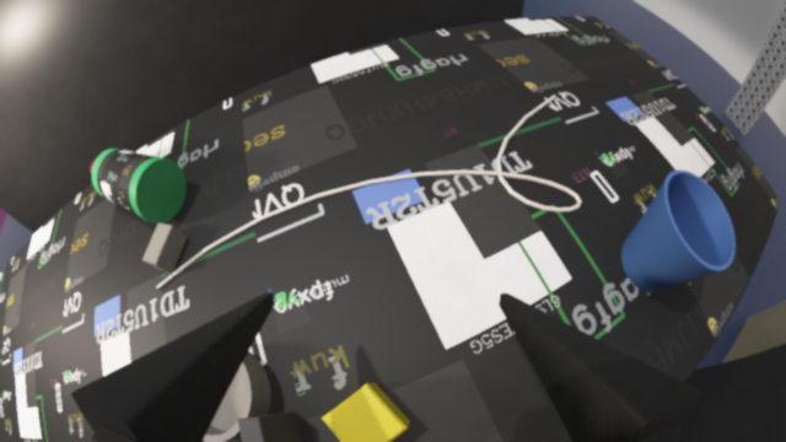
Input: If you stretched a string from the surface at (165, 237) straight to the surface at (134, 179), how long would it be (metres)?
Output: about 0.065 m
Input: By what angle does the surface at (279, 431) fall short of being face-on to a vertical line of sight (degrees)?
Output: about 90 degrees
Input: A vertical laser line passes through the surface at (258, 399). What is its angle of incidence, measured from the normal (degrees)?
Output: about 88 degrees
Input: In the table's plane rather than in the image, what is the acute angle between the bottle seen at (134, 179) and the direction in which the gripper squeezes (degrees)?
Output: about 19 degrees
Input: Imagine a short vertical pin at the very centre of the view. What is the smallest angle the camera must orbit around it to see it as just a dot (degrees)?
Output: about 30 degrees
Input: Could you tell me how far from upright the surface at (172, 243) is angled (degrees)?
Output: about 1 degree
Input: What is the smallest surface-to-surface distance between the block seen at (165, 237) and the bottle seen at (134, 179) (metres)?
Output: about 0.012 m
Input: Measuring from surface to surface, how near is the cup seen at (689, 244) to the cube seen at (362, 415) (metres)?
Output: about 0.192 m
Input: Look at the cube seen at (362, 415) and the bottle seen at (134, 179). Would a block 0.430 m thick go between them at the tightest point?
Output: no
